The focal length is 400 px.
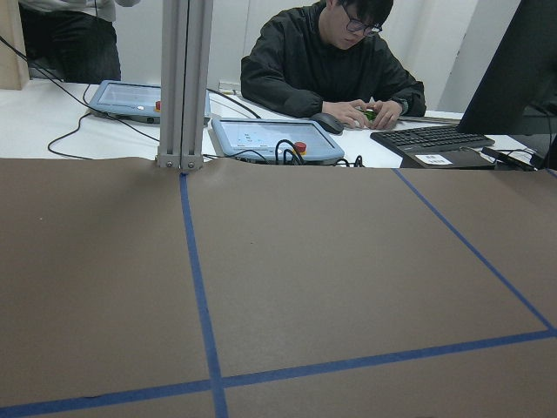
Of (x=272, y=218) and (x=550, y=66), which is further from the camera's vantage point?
(x=550, y=66)

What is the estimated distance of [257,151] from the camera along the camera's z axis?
91.1cm

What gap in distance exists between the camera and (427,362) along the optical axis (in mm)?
398

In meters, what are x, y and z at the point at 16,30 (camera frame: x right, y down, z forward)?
(-0.666, -0.458, 1.021)

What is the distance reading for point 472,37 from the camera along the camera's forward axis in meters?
2.084

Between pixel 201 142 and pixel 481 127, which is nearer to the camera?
pixel 201 142

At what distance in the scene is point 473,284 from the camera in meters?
0.517

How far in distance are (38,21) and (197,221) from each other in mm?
1225

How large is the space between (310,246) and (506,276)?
0.886 ft

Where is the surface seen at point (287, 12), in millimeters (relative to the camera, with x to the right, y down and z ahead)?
(28, -616, 1256)

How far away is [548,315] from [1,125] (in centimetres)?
106.3

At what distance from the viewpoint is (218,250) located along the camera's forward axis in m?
0.487

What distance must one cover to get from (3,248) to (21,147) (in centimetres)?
48.5

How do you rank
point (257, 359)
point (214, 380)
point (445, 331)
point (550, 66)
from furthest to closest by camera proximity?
point (550, 66) > point (445, 331) > point (257, 359) > point (214, 380)

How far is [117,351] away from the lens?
35.0 cm

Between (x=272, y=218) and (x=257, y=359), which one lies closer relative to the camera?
(x=257, y=359)

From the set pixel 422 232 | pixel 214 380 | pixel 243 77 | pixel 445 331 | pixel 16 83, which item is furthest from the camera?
pixel 243 77

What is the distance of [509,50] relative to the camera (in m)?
0.832

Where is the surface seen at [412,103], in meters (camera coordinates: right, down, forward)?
(0.459, -0.370, 1.389)

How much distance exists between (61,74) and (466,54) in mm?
1920

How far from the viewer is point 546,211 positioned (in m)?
0.734

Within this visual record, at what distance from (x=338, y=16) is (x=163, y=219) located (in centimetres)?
92.1

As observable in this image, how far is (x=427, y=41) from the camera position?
7.473 feet
